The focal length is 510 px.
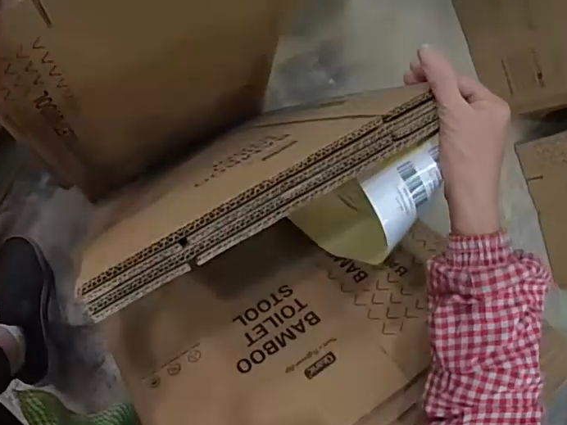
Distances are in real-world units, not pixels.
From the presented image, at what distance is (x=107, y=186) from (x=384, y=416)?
0.523m

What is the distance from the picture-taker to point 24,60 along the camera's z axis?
0.358 metres

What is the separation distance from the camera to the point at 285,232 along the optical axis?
2.061 ft

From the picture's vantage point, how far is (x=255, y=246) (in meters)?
0.625

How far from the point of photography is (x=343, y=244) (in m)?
0.577

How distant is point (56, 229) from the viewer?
0.735 m

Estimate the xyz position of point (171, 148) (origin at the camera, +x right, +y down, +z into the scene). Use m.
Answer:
(-0.160, -0.095, 0.722)

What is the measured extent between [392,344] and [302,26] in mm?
590

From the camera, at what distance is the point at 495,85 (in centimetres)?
92.1

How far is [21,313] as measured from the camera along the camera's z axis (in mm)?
658

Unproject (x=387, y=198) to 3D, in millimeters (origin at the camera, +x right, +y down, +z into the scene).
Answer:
(80, -12, 381)

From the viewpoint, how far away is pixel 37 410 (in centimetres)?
47.0

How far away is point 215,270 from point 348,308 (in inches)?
7.12

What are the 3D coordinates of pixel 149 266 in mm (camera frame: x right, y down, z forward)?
(-85, 34, 311)

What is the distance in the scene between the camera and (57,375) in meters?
0.713
